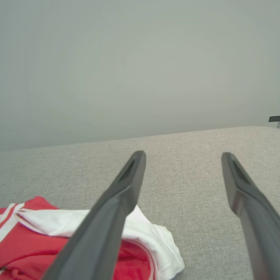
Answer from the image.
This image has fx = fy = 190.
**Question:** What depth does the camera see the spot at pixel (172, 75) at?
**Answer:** Roughly 0.49m from the viewpoint.

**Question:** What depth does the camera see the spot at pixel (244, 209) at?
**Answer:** Roughly 0.07m from the viewpoint.

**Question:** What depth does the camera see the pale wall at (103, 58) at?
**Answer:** Roughly 0.49m from the viewpoint.

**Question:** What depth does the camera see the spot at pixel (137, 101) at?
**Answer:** Roughly 0.54m from the viewpoint.

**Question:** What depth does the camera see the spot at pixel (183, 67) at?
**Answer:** Roughly 0.48m from the viewpoint.

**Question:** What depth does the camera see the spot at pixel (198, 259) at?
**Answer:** Roughly 0.18m from the viewpoint.

